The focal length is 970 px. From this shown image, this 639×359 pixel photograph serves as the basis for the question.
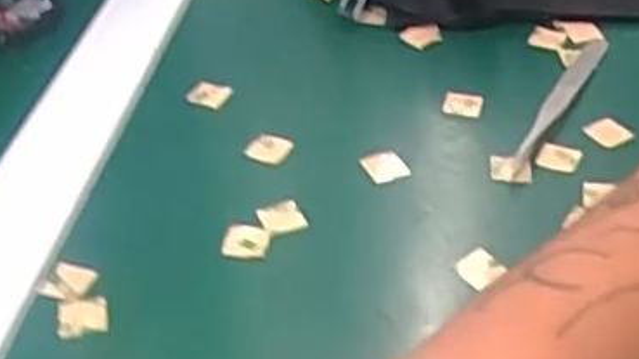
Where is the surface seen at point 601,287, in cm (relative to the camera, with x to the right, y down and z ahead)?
(6.3, 2.4, 21.6)

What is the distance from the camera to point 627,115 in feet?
1.333

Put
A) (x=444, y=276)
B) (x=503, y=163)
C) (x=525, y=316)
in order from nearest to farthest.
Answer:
1. (x=525, y=316)
2. (x=444, y=276)
3. (x=503, y=163)

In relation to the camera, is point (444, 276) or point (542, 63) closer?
point (444, 276)

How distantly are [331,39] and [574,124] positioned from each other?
5.56 inches

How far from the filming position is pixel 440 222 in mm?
357

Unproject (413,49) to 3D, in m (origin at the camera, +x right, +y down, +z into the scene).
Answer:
(0.045, -0.062, 0.464)

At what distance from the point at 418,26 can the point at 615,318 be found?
276mm

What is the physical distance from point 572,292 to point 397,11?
10.93 inches

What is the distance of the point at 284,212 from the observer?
0.364 meters

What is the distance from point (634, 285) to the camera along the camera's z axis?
218mm

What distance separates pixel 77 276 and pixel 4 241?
313 millimetres

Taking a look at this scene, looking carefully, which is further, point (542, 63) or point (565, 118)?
point (542, 63)

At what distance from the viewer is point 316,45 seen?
1.613 feet

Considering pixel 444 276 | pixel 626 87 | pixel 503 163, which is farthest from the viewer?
pixel 626 87

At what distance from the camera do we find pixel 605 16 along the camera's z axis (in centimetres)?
46.9

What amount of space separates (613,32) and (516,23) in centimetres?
4.6

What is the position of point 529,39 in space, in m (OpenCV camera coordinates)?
(0.100, -0.067, 0.461)

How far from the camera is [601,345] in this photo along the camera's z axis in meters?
0.206

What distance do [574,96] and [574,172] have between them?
0.045 m

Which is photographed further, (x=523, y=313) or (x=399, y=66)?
(x=399, y=66)

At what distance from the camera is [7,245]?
633 millimetres

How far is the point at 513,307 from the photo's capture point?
0.703 feet
